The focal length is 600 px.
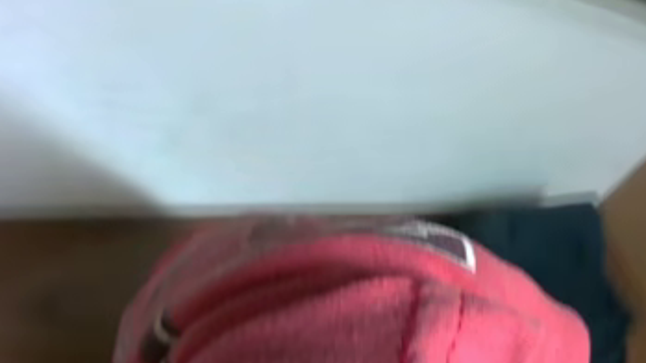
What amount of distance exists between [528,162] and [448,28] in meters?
0.326

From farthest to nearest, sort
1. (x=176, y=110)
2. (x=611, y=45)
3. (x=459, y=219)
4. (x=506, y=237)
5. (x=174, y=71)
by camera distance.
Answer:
(x=459, y=219), (x=506, y=237), (x=611, y=45), (x=176, y=110), (x=174, y=71)

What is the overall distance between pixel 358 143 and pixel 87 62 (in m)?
0.290

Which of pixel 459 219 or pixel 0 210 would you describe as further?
pixel 459 219

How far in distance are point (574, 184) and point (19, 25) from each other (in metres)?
0.787

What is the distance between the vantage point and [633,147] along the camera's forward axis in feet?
2.979

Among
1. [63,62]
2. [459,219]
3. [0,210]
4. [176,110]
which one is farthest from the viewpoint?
[459,219]

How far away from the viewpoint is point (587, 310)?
724 mm

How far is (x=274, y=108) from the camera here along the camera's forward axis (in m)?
0.615

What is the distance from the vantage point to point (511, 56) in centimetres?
65.1

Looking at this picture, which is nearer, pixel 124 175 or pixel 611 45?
pixel 124 175

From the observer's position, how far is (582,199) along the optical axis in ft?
3.271

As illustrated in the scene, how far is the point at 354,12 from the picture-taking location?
0.546 m

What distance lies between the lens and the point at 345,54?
1.915 feet

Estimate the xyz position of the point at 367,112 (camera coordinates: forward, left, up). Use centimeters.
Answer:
(65.8, -5.0, 7.4)

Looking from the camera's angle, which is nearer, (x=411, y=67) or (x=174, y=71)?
(x=174, y=71)

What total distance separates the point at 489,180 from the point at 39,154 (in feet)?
1.826

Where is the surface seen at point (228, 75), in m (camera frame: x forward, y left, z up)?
(0.566, 0.080, 0.093)

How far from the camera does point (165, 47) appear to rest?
20.72 inches

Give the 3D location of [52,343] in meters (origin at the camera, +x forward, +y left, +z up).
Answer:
(0.564, 0.231, -0.143)

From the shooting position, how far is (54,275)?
60.6 centimetres

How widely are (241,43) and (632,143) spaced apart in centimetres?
66.0

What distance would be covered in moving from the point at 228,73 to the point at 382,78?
15.4 cm
